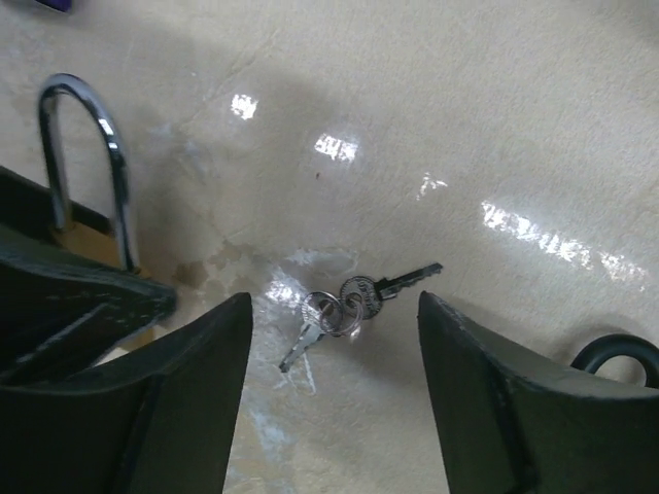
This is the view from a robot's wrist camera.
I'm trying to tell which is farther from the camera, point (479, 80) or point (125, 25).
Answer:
Point (125, 25).
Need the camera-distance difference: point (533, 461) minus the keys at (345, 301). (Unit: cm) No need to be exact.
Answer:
Approx. -11 centimetres.
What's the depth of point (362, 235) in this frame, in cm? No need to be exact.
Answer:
Approx. 17 centimetres.
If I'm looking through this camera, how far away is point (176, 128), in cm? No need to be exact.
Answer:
Approx. 19 centimetres.
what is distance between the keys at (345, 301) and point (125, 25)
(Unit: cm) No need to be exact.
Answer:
Approx. 17 centimetres.
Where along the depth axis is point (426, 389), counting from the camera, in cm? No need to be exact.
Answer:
Approx. 17 centimetres.
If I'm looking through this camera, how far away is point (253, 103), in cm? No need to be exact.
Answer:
Approx. 18 centimetres.
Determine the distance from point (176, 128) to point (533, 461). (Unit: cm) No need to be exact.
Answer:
Approx. 19 centimetres.
